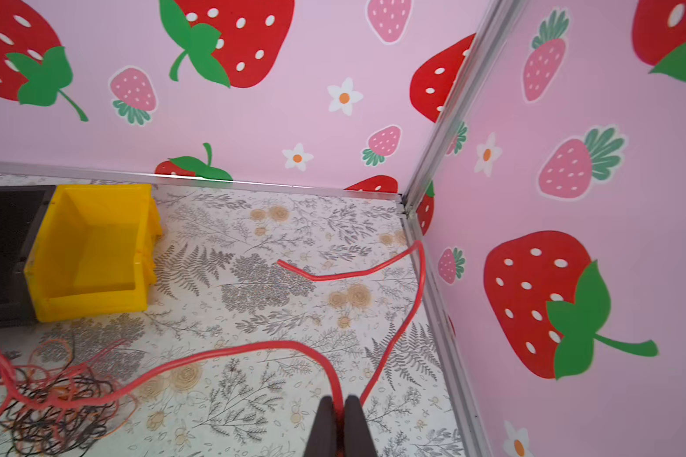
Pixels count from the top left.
**Question:** Longest side of the yellow bin — how long?
1) 70 cm
2) 29 cm
3) 45 cm
4) 18 cm
**Answer:** 4

**Question:** Compare the depth of the strawberry at (x=542, y=280) and the yellow bin. Which is farther?
1) the strawberry
2) the yellow bin
**Answer:** 2

